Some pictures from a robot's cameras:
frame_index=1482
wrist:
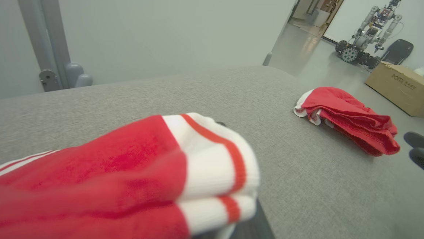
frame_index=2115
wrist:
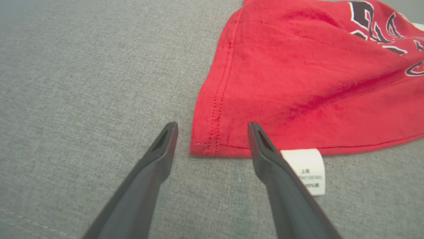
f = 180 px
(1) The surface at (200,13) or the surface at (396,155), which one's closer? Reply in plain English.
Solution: In the depth comparison of the surface at (396,155) and the surface at (200,13), the closer one is the surface at (396,155).
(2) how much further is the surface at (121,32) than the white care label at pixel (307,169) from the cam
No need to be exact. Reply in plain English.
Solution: Relative to the camera, the surface at (121,32) is deeper than the white care label at pixel (307,169) by 6 centimeters.
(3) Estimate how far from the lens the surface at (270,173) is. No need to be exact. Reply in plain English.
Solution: The camera sees the surface at (270,173) at a depth of 8 centimeters.
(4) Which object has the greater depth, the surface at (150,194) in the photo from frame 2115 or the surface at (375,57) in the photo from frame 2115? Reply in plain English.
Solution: Depth comparison of the surface at (150,194) in the photo from frame 2115 and the surface at (375,57) in the photo from frame 2115: the farther is the surface at (375,57) in the photo from frame 2115.
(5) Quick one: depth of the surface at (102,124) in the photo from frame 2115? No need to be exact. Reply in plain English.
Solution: Looking through the camera, the surface at (102,124) in the photo from frame 2115 is about 12 centimeters away.
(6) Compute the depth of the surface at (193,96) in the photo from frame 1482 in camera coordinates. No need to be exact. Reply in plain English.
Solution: The camera sees the surface at (193,96) in the photo from frame 1482 at a depth of 27 centimeters.
